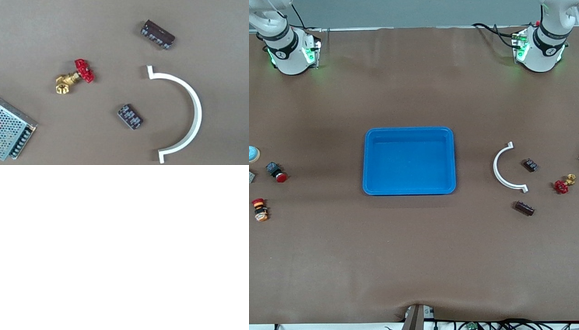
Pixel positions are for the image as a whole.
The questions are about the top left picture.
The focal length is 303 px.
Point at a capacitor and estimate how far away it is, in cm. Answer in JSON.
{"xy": [129, 116], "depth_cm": 58.9}
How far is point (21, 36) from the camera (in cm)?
60.3
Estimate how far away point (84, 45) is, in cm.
59.7
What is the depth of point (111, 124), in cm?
62.4
